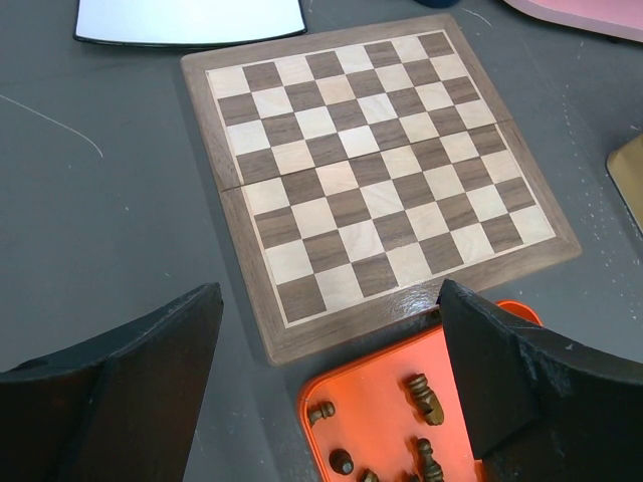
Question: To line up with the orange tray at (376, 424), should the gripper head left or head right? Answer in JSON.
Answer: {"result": "right"}

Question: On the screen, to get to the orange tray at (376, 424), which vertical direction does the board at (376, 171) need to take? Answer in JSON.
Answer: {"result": "down"}

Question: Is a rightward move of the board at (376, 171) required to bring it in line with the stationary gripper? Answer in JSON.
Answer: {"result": false}

